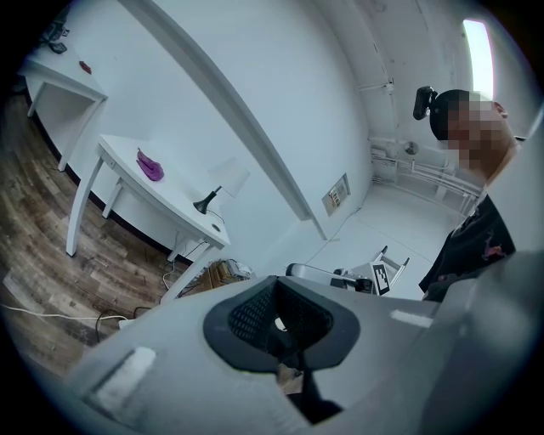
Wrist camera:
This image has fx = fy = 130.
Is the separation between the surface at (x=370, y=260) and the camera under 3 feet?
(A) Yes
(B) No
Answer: B
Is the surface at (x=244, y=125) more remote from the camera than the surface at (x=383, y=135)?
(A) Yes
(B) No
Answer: B
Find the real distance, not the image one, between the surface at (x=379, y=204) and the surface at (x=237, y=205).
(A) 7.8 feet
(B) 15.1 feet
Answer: A
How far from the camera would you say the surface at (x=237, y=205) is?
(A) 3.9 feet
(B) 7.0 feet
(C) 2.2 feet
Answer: A
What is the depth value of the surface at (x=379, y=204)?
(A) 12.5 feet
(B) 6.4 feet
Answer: B
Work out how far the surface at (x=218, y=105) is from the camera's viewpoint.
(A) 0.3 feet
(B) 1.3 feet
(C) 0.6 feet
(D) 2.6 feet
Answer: D
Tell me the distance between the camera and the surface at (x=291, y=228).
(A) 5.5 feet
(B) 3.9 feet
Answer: A
